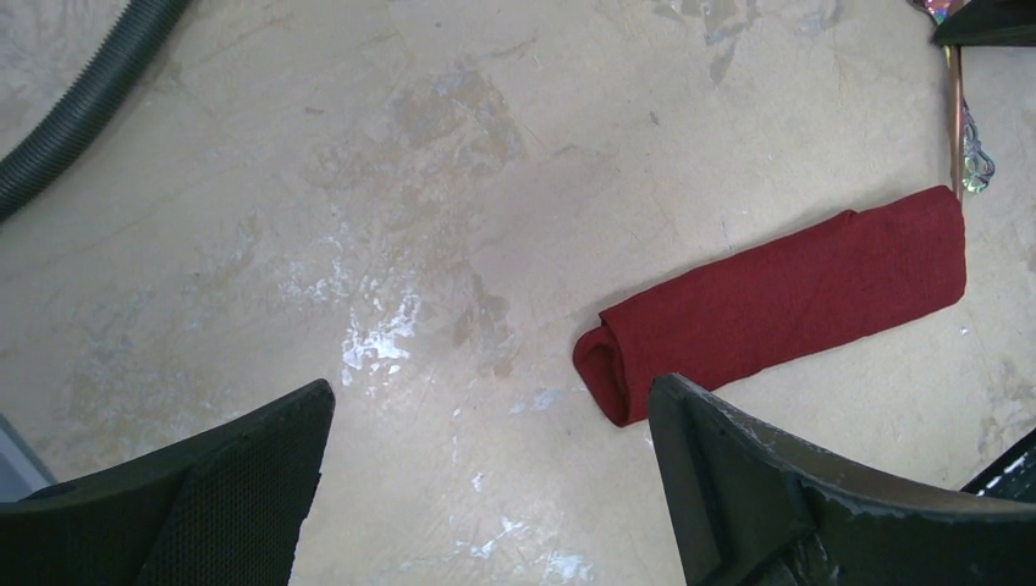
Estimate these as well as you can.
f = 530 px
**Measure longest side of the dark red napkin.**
I'd put the dark red napkin at 11.0 in.

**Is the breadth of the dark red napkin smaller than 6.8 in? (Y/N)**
Y

